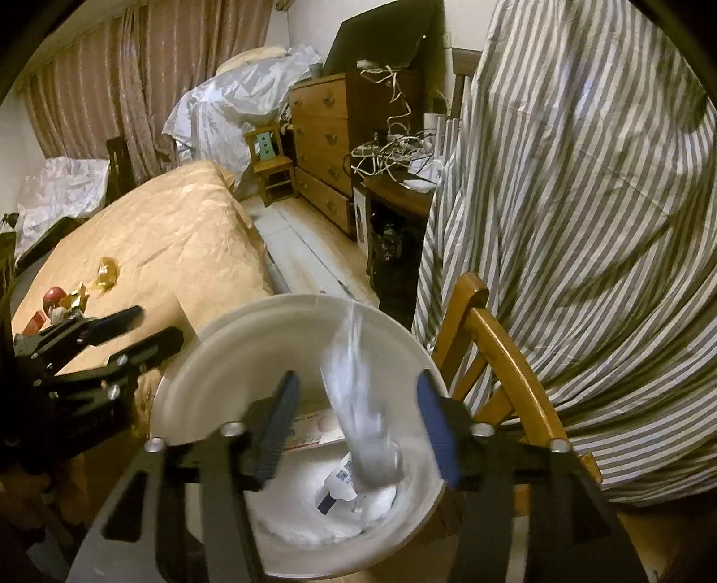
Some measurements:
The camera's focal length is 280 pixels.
Of pixel (174, 345) and pixel (344, 139), the camera is closer to pixel (174, 345).
Comparing pixel (174, 388) and pixel (206, 224), the more distant object is pixel (206, 224).
The real-world distance between pixel (206, 224) and pixel (344, 139) is approximately 79.7 cm.
